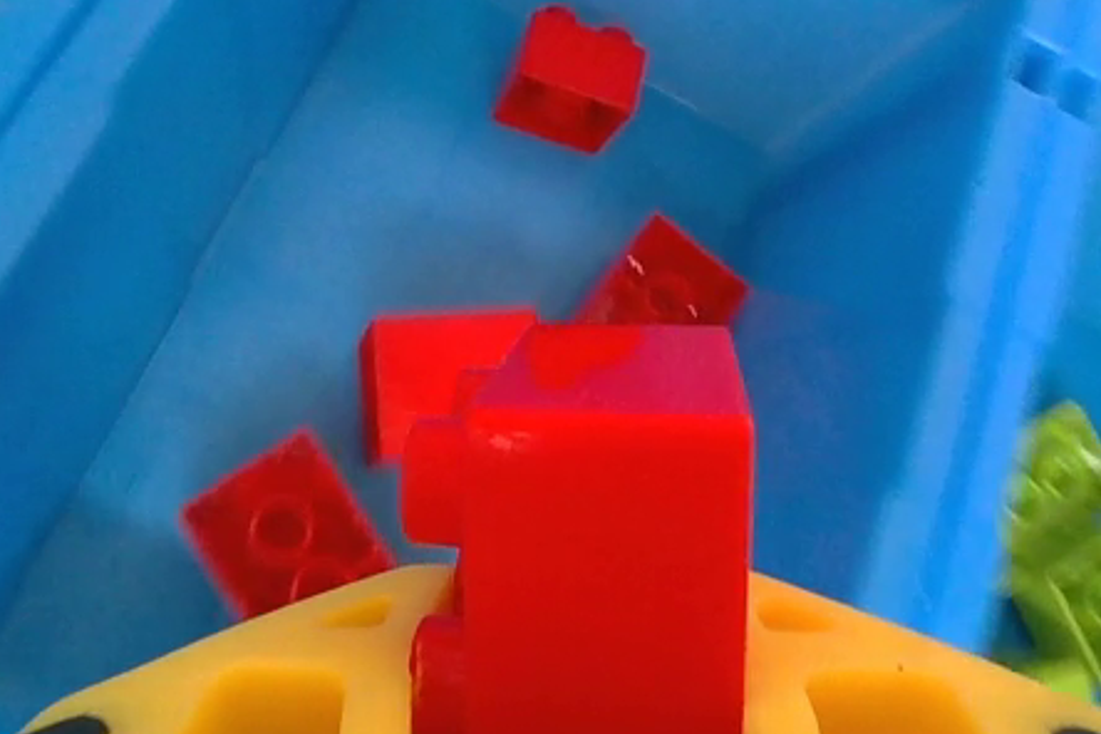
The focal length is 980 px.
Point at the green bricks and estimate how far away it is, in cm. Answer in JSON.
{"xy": [1084, 561], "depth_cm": 26.8}
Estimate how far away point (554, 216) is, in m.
0.269
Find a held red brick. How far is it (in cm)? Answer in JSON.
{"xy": [613, 556], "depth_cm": 6.2}
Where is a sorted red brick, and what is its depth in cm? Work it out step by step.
Location: (571, 73)
Opposite edges: (514, 60), (637, 105)
Size in the image = sqrt((637 - 514)**2 + (105 - 60)**2) = 131 px
True size ~ 3.3 cm
Depth = focal length * true size / size in the image = 980 * 3.3 / 131 = 24.7 cm
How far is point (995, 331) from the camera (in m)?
0.169
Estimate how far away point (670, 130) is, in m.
0.285
